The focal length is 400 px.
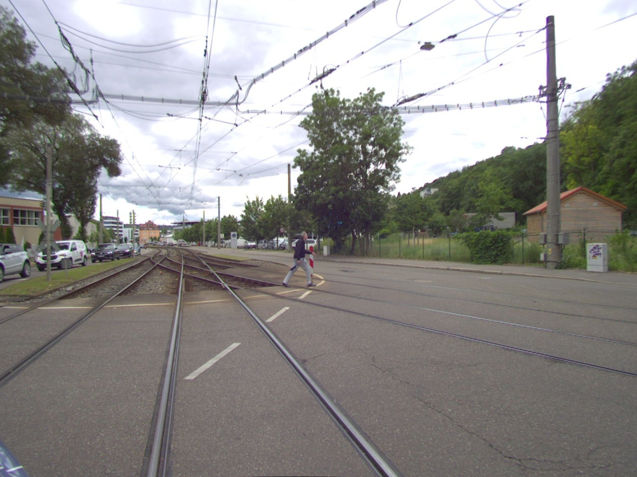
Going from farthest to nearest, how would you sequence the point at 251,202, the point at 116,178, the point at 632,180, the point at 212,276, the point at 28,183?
the point at 251,202
the point at 632,180
the point at 116,178
the point at 28,183
the point at 212,276

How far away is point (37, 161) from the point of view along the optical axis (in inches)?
1457

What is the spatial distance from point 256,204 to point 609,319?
6608 cm

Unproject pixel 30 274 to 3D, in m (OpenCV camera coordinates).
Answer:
(-13.69, 1.64, 18.18)

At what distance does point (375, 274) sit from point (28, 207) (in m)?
48.6

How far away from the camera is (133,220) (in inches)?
1444

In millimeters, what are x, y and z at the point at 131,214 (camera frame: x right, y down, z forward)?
(-17786, -2269, 36755)

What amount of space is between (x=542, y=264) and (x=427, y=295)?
41.1 ft

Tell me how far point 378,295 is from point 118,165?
138 feet

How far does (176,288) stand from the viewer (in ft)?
45.0

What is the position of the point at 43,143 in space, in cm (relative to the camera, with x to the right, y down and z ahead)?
(-2757, -929, 3844)

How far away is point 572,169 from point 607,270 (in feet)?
206

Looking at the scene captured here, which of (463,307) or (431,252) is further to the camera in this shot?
(431,252)

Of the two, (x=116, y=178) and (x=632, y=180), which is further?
(x=632, y=180)

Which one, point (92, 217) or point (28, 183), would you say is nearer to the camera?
point (28, 183)

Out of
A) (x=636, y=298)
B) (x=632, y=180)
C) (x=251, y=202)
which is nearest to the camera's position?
(x=636, y=298)

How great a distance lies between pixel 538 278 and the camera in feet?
49.0

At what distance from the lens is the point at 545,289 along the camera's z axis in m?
11.2

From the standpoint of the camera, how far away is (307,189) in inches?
1362

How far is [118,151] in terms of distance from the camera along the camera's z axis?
143 ft

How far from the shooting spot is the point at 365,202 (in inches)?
1352

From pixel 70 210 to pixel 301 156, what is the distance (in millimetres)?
25927

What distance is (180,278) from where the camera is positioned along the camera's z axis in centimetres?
1761
